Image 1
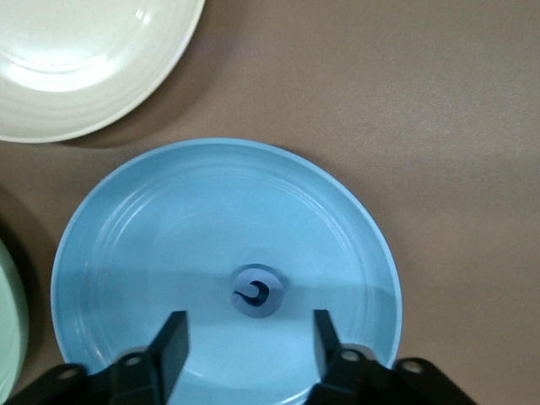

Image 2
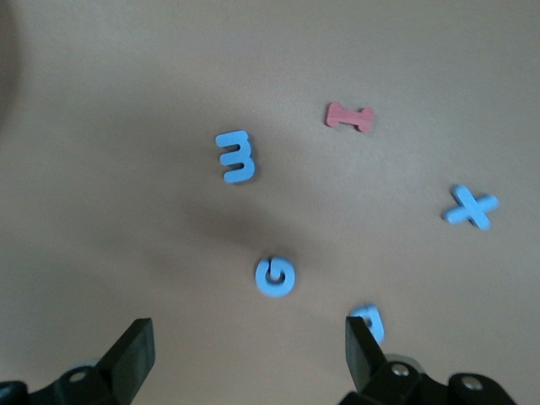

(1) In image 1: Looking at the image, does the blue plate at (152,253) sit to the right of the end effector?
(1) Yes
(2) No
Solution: 2
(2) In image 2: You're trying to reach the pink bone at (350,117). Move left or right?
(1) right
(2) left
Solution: 1
